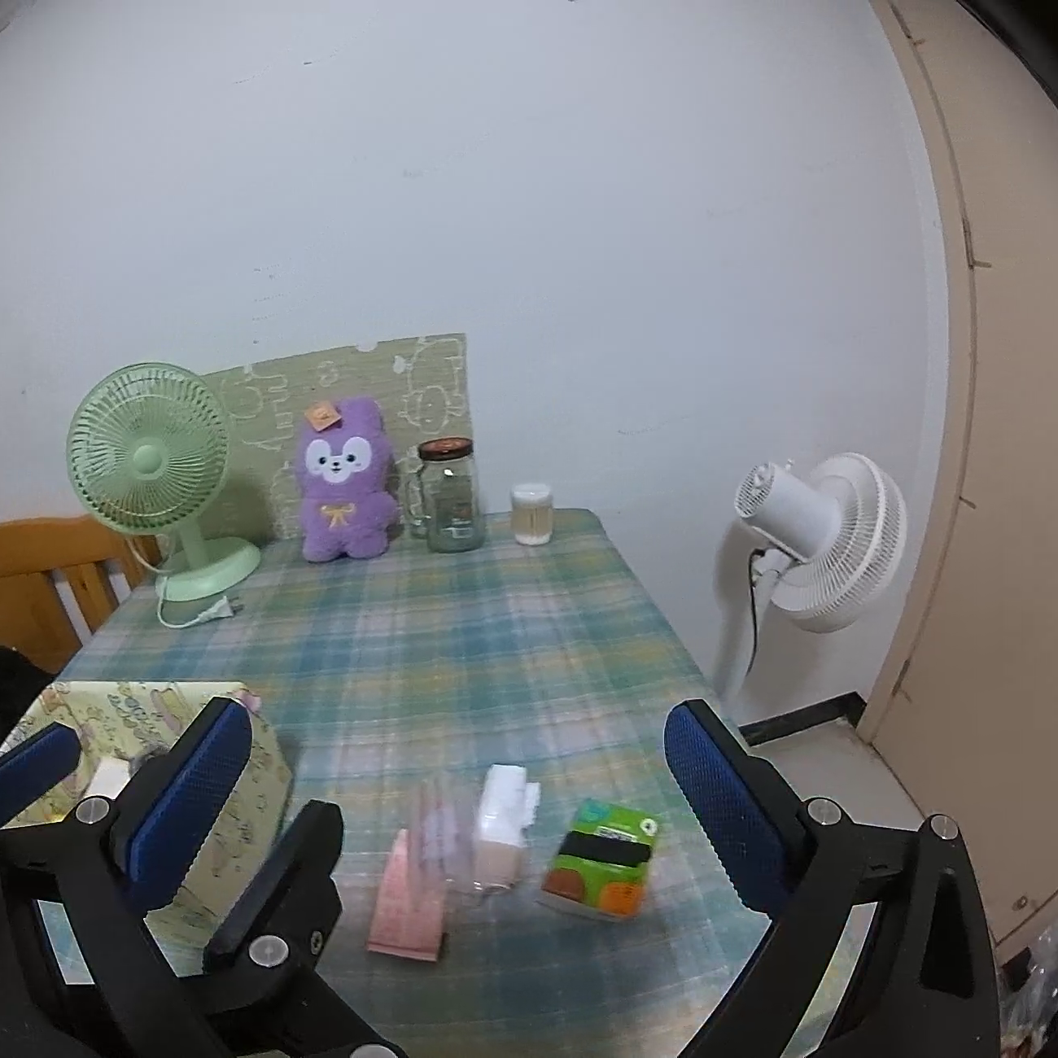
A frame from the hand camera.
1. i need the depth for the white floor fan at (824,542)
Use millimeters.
590 mm.
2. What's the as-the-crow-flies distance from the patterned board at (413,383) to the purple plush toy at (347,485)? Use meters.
0.178 m.
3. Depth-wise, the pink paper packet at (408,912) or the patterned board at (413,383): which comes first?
The pink paper packet.
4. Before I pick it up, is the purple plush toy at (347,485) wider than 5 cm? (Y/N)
Y.
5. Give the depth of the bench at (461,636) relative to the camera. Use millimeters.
497 mm.
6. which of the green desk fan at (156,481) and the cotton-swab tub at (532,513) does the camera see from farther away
The cotton-swab tub.
